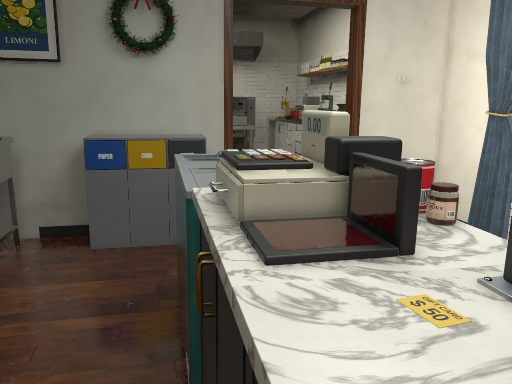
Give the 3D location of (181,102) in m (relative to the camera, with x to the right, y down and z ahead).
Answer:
(-0.660, -0.793, 3.776)

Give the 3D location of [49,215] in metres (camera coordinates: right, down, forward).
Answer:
(-1.805, 0.205, 3.723)

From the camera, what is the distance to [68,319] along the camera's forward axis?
2.348m

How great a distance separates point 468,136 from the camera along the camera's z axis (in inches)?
157.36

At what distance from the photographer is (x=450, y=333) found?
0.533 metres

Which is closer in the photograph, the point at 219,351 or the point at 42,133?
the point at 219,351

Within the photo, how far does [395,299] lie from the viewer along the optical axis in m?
0.624

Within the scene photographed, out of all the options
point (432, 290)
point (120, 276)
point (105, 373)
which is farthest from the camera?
point (120, 276)

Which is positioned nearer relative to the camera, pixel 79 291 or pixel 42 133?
pixel 79 291

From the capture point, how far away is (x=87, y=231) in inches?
150.00

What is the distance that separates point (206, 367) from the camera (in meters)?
1.387

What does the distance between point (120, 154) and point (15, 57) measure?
3.809 feet

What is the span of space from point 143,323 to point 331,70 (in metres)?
5.218

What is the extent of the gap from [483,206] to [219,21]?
279.9cm

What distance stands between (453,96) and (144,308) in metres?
3.493

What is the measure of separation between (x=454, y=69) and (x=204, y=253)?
3.940m

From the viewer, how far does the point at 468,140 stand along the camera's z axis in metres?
3.999

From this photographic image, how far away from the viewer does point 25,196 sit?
3649mm

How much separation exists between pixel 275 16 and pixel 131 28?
549.7 cm

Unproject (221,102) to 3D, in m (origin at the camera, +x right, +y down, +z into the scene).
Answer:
(-0.312, -0.810, 3.853)

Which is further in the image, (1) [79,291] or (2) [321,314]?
(1) [79,291]

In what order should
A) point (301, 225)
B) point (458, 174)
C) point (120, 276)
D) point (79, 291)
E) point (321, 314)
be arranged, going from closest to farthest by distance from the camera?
point (321, 314), point (301, 225), point (79, 291), point (120, 276), point (458, 174)

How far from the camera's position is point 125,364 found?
1.952 m
